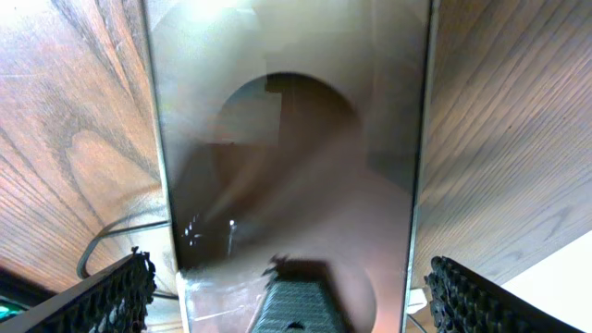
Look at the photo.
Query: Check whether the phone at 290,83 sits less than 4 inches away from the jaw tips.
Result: Yes
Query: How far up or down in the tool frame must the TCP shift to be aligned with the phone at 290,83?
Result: Up by 2.3 inches
